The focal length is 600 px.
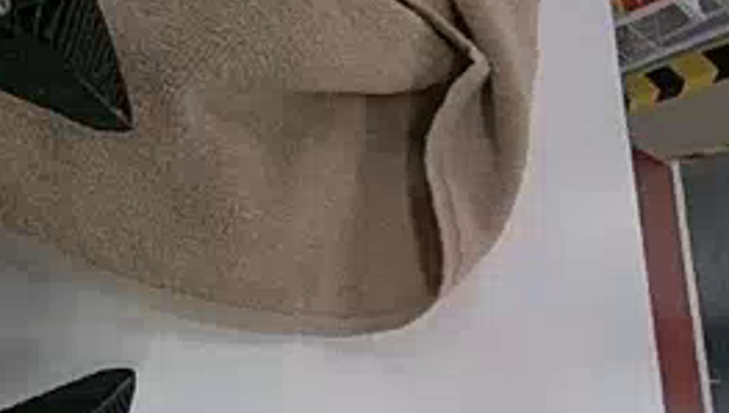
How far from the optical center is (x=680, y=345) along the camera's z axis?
8.399 feet

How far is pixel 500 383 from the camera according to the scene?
0.343 meters

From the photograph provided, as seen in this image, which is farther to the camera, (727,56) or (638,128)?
(638,128)

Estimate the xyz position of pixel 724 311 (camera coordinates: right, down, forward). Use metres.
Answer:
(1.828, 0.536, 3.023)

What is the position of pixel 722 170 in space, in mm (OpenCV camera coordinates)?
(2052, -204, 3476)

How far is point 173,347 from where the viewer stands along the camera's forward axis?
21.7cm

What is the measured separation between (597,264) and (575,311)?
5.3cm

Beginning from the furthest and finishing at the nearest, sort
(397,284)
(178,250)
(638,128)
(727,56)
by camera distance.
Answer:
(638,128) → (727,56) → (397,284) → (178,250)

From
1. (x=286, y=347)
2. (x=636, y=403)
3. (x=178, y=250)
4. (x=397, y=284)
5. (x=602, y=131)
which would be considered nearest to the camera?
(x=178, y=250)

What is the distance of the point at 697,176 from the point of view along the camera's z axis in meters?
3.166

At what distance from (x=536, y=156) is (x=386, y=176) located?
0.552 feet

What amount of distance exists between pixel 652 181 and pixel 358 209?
2760 millimetres

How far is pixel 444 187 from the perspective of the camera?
0.301 m

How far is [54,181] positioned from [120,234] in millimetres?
27

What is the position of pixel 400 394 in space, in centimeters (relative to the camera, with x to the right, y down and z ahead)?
(1.7, 9.2, 28.8)

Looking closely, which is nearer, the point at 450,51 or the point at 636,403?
the point at 450,51

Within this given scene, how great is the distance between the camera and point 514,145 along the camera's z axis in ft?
1.091

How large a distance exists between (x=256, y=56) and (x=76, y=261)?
10.3cm

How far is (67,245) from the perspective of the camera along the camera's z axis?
0.648 ft

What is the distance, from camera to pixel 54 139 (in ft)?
0.659

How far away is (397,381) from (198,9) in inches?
7.38

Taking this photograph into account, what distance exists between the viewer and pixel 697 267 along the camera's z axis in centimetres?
289.6

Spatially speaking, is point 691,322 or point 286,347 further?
point 691,322
